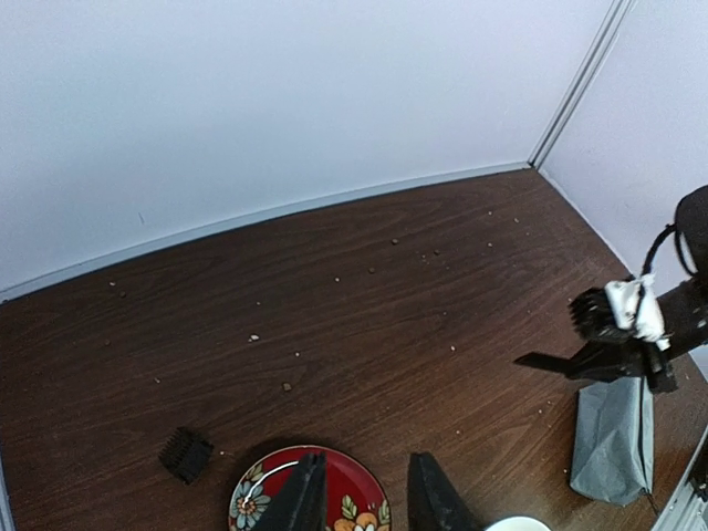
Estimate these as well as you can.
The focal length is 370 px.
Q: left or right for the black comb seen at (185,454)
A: Left.
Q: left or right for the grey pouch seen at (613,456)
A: Right.
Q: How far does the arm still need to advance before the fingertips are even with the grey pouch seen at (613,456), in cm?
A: About 16.5 cm.
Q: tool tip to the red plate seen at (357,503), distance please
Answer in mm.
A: About 295 mm.
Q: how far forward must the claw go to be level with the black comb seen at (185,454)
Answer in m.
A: About 0.152 m.
